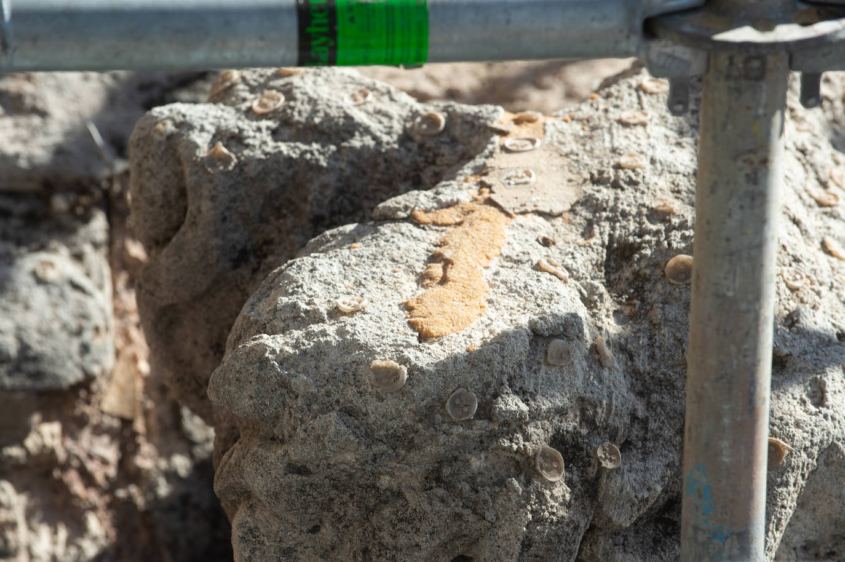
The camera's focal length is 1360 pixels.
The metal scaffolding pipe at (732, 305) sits 0.808 m from the camera.
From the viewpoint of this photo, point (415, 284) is 0.910 m away.
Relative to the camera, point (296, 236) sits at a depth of 1.081 m.
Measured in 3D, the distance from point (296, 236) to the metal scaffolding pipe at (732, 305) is 0.397 m.
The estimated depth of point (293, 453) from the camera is 0.842 m.
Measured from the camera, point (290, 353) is 0.852 m away.
